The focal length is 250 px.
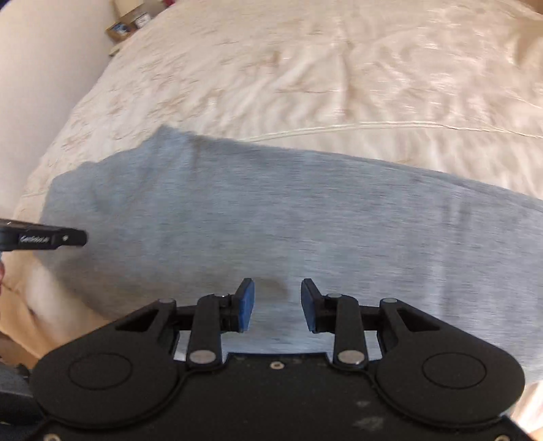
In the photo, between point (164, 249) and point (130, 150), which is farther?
point (130, 150)

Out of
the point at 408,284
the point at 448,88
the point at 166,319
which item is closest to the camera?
the point at 166,319

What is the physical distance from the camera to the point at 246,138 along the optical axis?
0.252 m

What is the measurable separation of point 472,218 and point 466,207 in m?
0.011

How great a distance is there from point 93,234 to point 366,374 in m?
0.339

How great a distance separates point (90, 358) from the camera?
0.151 ft

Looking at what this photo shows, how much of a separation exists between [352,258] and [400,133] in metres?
0.131

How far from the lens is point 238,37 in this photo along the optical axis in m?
0.380

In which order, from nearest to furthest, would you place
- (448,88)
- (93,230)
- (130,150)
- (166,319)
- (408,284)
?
(166,319)
(408,284)
(448,88)
(93,230)
(130,150)

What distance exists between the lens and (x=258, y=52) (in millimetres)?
329

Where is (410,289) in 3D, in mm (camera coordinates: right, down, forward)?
(91, 44, 154)

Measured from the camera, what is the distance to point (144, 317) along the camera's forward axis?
3.05 inches

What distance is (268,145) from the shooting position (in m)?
0.240

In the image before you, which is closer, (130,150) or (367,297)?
(367,297)

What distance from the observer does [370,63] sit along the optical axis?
0.856 feet

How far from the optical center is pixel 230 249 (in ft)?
0.669

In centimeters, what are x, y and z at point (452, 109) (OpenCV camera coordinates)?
(18.8, -12.6, 20.5)

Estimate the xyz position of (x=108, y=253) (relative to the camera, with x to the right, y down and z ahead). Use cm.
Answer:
(-19.7, 3.2, 24.5)

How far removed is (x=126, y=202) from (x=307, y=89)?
0.255 m

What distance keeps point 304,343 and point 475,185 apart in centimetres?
19.1

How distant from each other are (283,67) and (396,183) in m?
0.226

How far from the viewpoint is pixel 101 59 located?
1.231 meters

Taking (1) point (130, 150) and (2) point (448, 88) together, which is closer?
(2) point (448, 88)
